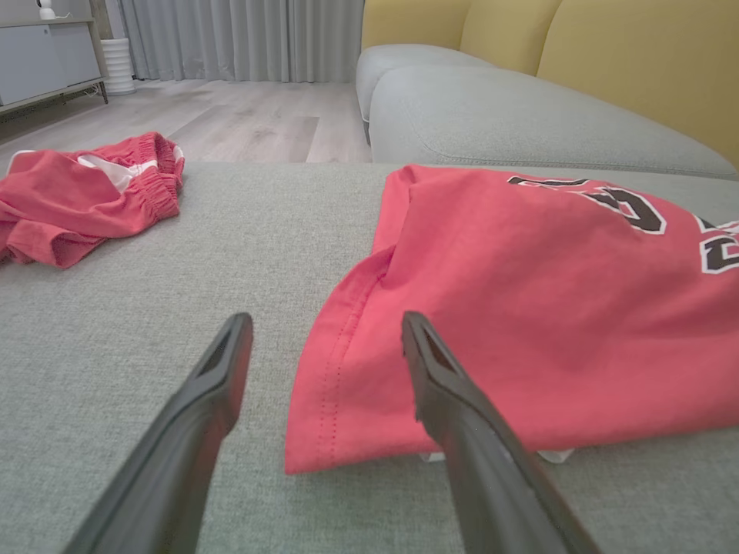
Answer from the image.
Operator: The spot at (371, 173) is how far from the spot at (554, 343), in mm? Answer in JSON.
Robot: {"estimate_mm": 266}
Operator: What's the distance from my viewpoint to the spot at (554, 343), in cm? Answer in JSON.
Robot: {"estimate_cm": 17.4}
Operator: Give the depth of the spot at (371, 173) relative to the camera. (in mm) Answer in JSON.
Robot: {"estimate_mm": 390}
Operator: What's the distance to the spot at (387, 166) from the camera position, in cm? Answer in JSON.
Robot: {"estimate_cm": 41.5}
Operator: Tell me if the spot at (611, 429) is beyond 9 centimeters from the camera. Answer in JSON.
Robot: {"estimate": true}
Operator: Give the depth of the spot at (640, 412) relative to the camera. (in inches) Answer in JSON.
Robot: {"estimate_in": 6.1}
